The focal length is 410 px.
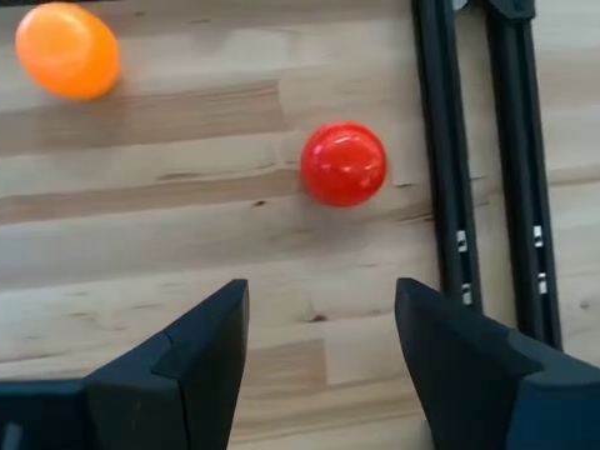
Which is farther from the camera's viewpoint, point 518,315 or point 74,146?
point 518,315

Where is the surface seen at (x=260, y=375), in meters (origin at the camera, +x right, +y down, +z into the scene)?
(-0.027, 0.104, 0.278)

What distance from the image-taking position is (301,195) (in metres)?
0.282

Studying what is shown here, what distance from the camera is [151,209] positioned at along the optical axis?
27.0 centimetres

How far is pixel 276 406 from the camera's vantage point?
279 mm

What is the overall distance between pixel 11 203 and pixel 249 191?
0.157 metres

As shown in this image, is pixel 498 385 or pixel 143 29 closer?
pixel 498 385

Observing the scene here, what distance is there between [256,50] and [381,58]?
88 millimetres

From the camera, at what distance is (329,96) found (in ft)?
0.934

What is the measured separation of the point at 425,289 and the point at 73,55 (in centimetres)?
23.1

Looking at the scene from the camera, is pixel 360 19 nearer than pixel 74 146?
No

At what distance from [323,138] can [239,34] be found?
9.9 centimetres

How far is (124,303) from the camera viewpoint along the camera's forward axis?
268 mm

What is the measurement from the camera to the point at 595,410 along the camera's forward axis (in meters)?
0.046

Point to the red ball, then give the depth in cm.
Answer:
[343,164], 24.8 cm

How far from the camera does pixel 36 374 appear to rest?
0.261 metres

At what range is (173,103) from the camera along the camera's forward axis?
0.272 metres

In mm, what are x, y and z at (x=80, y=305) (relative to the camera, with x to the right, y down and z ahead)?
(-147, 54, 264)
